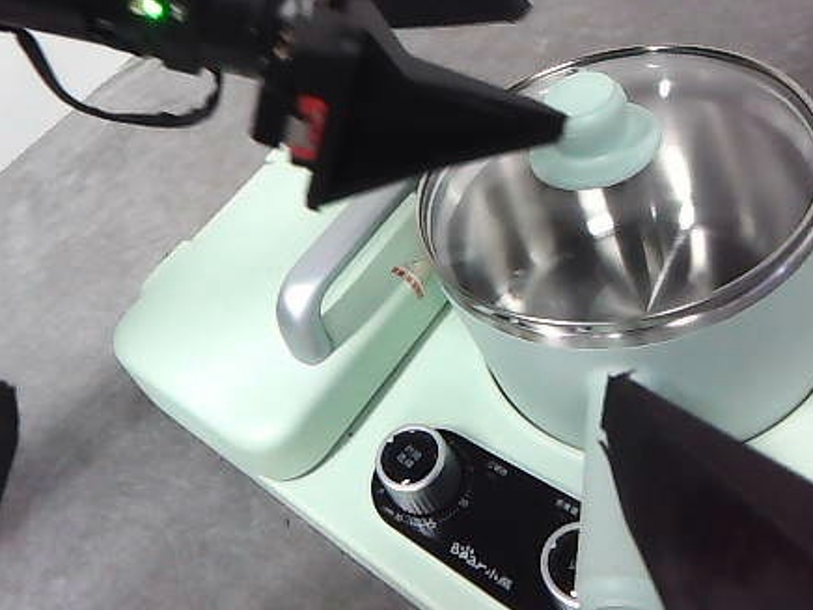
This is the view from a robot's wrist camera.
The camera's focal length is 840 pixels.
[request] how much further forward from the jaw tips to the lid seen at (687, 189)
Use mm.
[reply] 193 millimeters
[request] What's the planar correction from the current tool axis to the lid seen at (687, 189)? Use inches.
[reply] 5.6 inches right, 1.5 inches down
